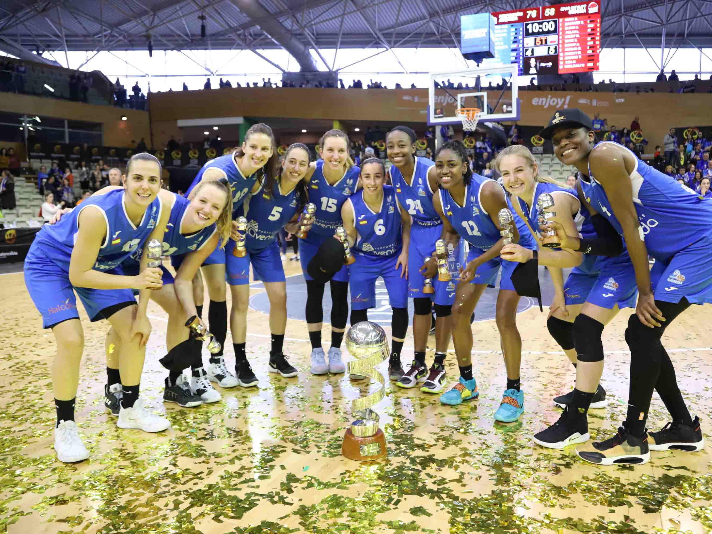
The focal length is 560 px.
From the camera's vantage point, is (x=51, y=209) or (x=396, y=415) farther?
(x=51, y=209)

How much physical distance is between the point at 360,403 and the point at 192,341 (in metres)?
1.23

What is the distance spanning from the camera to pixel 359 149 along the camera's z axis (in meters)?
22.3

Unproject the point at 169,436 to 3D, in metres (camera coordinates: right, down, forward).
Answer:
(-1.10, 1.00, 3.35)

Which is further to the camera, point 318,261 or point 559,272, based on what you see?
point 318,261

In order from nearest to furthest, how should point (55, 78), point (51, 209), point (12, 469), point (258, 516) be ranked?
point (258, 516)
point (12, 469)
point (51, 209)
point (55, 78)

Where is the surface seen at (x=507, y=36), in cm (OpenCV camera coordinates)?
(488, -740, 1779)

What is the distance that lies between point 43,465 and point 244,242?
1.87m

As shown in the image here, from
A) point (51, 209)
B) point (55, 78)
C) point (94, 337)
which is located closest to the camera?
point (94, 337)

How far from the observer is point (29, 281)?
3.17 m

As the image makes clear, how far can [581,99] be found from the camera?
2162 centimetres

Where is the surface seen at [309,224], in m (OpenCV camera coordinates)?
(-0.35, -0.32, 4.23)

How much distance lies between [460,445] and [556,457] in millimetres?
505

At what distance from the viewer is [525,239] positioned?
380cm

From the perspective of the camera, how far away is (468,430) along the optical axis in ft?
10.8

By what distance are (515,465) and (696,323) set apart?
177 inches

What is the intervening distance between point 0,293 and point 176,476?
24.8 ft

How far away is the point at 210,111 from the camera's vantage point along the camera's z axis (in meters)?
23.4

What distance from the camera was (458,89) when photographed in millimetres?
19911

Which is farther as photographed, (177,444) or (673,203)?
(177,444)

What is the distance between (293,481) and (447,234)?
6.72 ft

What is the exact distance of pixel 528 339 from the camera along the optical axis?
5585 millimetres

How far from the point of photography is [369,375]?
3.21m
